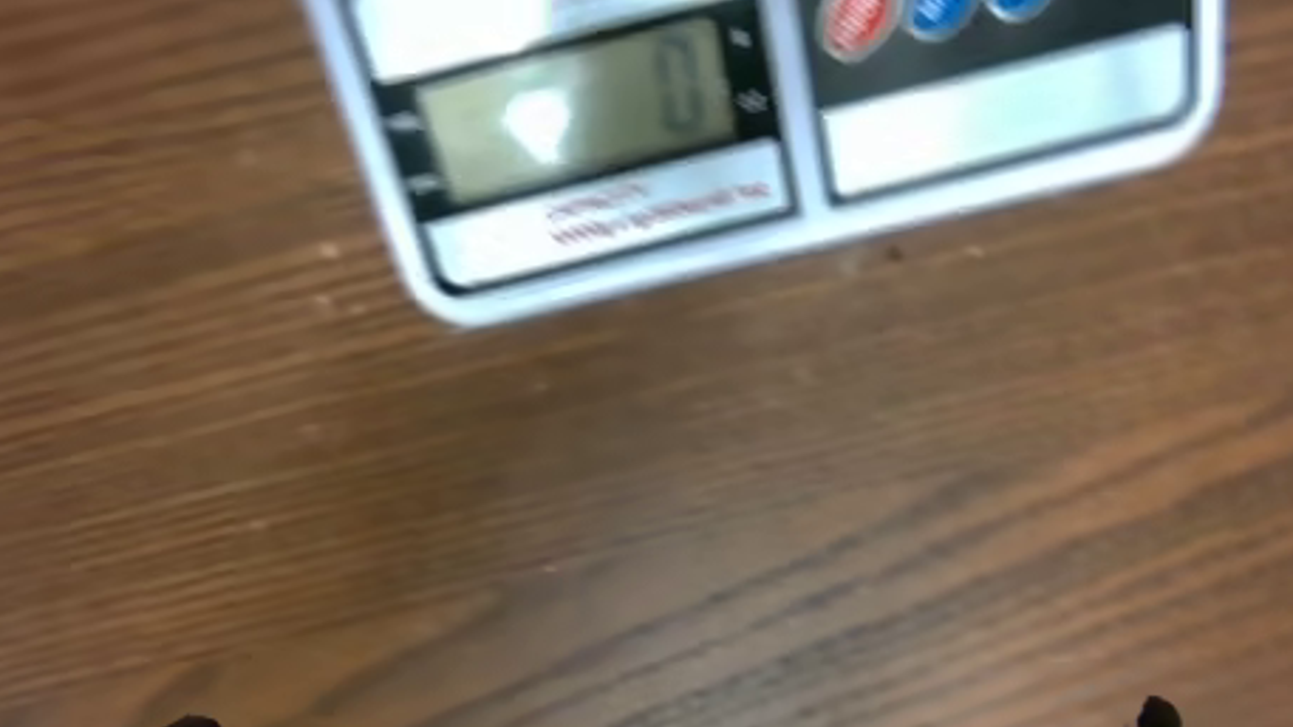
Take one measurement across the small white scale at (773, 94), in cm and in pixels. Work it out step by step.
Actual span ≈ 15.3 cm
Edge pixels: (349, 132), (1206, 132)
Apparent span = 1206 − 349 = 857 px
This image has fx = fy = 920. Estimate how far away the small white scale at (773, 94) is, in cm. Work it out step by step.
Distance = focal length × actual span / apparent span = 920 × 15.3 / 857 = 16.4 cm
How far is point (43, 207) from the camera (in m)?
0.177
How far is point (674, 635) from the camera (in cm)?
20.8
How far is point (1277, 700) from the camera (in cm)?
21.8
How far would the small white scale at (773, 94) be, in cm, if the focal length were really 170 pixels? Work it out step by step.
Distance = focal length × actual span / apparent span = 170 × 15.3 / 857 = 3.0 cm
